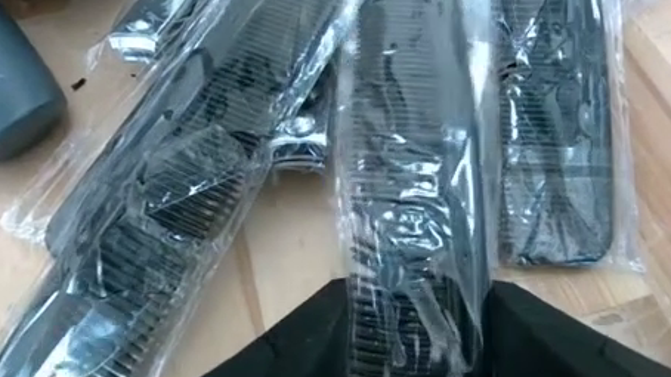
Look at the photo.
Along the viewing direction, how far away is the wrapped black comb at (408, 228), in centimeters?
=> 9.6 cm
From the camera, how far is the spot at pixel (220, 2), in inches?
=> 5.0 in
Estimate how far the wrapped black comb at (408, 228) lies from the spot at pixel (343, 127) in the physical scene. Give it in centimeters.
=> 2.8 cm
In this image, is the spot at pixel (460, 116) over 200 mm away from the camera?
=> no
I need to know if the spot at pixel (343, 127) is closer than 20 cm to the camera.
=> yes
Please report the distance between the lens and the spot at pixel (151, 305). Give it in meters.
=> 0.108 m
